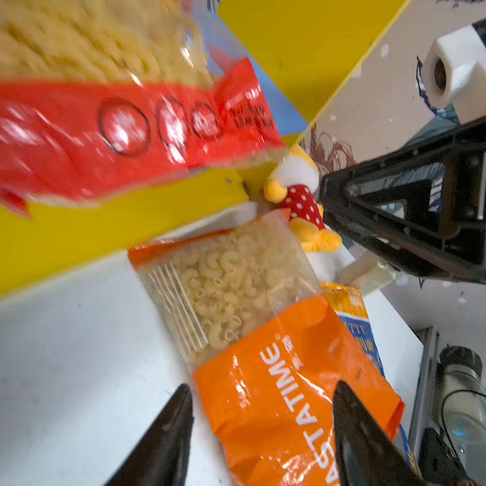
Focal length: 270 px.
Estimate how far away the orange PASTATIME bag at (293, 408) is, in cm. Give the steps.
True span ≈ 15.8 cm
Edges: (225, 455), (368, 359)
Span in pixels = √((368 − 225)² + (455 − 359)²) = 172 px
Depth = focal length × true span / span in pixels = 270 × 15.8 / 172 = 24.8 cm
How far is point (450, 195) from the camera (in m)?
0.128
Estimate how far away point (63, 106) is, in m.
0.100
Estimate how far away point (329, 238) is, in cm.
40.3
